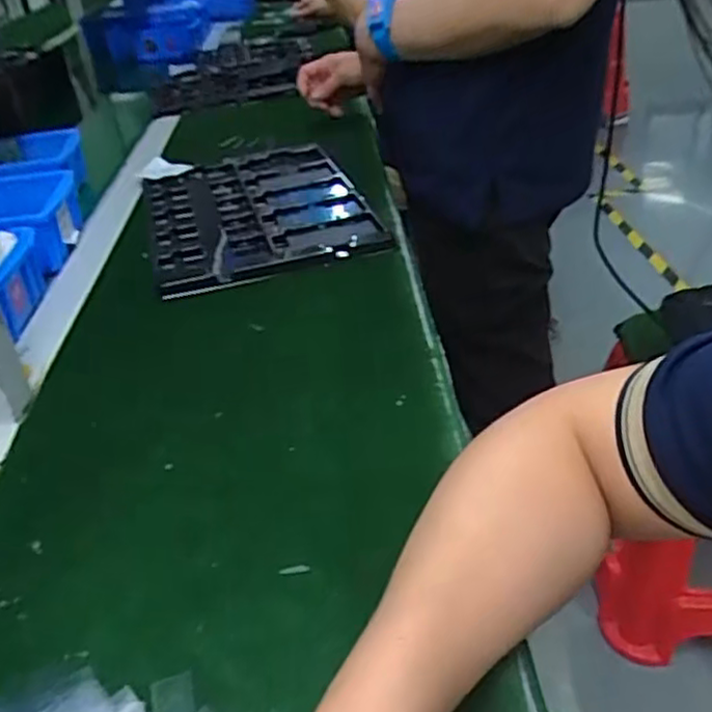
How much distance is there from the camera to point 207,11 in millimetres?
1456

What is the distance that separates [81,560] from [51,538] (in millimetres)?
29

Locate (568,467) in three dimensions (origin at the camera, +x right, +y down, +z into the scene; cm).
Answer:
(10.1, 5.3, 34.1)

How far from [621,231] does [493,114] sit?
145.4 cm

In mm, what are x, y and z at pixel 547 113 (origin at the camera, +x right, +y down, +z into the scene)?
(194, -246, 729)

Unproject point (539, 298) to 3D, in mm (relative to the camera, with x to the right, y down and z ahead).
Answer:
(225, -71, 882)

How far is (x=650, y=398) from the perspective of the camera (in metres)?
0.32

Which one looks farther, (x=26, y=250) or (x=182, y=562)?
(x=26, y=250)

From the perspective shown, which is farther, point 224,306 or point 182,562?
point 224,306

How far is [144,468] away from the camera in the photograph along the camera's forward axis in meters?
0.45

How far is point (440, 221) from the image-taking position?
0.79 m

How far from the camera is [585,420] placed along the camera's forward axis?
35.8 cm

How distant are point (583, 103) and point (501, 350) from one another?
315 mm

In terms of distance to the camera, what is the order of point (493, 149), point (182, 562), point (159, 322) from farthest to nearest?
point (493, 149) → point (159, 322) → point (182, 562)

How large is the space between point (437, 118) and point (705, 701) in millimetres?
930

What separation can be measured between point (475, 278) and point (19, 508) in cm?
57.0

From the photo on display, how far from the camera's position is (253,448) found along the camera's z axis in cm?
44.8

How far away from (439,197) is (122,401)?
43.4cm

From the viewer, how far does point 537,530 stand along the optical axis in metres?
0.31

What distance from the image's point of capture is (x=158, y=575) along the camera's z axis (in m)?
0.38

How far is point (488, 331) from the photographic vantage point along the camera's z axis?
899mm

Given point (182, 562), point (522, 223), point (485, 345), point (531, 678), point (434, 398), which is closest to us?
point (531, 678)

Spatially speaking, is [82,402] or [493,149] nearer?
[82,402]
